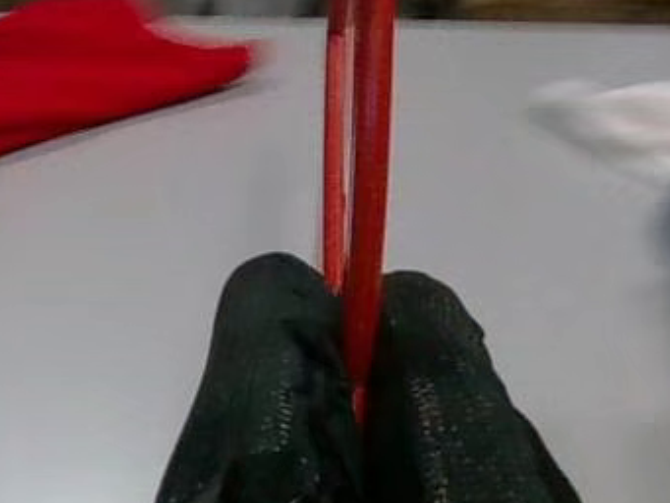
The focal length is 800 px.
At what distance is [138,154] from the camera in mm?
436

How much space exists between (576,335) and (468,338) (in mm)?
247

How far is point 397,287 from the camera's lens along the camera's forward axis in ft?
0.277

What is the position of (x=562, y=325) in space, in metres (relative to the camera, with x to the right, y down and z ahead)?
(0.088, 0.029, 0.316)

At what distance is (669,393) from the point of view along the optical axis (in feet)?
0.937

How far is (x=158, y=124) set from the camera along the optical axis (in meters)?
0.469

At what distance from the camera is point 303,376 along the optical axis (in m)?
0.069

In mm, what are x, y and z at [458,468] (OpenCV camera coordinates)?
(10, 17, 63)

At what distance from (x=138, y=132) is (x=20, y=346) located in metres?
0.195

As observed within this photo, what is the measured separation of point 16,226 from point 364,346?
32.8cm

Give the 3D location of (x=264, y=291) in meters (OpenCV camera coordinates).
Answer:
(-0.007, 0.004, 0.082)

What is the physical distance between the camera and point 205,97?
19.92 inches

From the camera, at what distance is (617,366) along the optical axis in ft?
0.973

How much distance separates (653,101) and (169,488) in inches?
17.94

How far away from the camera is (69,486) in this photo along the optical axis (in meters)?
0.242

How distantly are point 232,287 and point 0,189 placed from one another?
0.352 metres

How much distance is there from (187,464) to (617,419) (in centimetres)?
23.9

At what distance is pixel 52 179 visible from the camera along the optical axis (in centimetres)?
40.7
